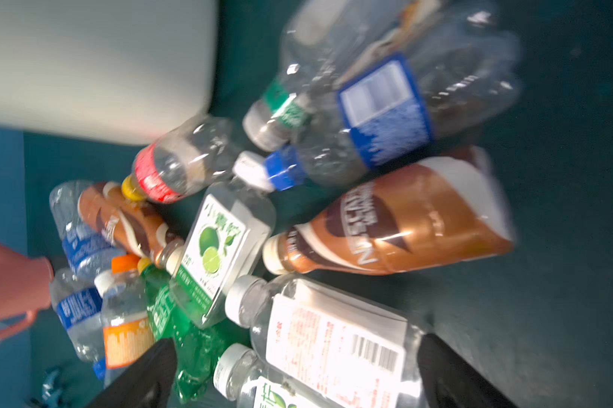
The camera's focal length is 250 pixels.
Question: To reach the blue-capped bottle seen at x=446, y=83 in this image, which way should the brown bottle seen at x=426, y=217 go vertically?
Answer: up

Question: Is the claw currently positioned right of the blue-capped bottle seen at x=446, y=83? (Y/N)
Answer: N

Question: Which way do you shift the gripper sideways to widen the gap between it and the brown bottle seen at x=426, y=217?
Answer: left

